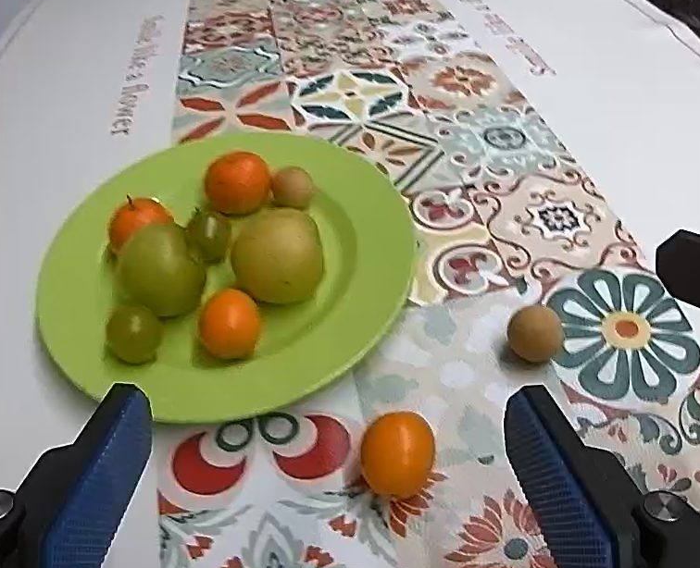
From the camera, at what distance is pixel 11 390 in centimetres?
27.4

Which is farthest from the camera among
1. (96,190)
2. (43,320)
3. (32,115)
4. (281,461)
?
(32,115)

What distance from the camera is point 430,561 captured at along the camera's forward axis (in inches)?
8.46

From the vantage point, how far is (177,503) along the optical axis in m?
0.235

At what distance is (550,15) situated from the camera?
1.850 feet

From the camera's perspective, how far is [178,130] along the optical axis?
43.1 cm

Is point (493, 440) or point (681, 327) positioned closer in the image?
point (493, 440)

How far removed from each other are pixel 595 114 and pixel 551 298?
0.693 ft

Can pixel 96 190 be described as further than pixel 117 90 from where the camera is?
No

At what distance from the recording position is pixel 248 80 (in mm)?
478

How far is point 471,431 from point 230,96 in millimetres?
346

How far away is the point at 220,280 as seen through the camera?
1.033ft

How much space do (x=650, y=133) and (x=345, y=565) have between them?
389mm

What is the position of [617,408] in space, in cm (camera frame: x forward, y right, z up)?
(25.4, 13.1, -6.3)

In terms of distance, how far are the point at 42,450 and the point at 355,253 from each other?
199 mm

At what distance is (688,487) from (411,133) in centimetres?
30.3

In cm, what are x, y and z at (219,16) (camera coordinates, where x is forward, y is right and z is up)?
(59.1, -14.9, 30.7)

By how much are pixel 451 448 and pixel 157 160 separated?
10.54 inches

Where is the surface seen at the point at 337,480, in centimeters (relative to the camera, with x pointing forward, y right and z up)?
(24.1, -0.5, -8.7)

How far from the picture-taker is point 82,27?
2.049 feet

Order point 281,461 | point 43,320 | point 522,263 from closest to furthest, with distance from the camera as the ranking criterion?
point 281,461 < point 43,320 < point 522,263

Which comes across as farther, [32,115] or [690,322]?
[32,115]

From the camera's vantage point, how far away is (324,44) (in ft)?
1.701
